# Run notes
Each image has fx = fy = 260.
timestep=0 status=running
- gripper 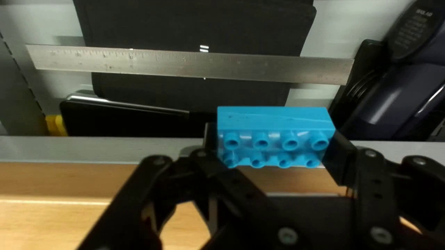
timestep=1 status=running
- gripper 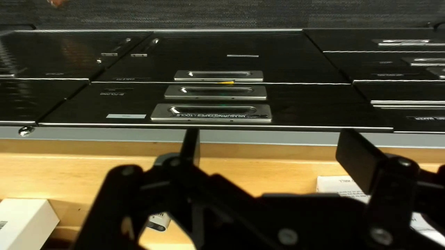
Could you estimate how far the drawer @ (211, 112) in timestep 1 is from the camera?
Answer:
About 18.2 in.
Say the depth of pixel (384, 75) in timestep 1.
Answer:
About 23.4 in.
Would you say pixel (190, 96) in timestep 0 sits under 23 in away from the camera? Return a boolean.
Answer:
True
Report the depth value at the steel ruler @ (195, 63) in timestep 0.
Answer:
About 10.5 in.
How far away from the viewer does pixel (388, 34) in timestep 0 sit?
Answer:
About 9.8 in.
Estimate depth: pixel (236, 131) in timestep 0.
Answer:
About 5.5 in.
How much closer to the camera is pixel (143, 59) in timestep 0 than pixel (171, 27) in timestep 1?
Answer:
39.1 in.
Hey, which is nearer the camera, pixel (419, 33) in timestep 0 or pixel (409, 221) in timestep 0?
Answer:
Pixel (409, 221) in timestep 0.
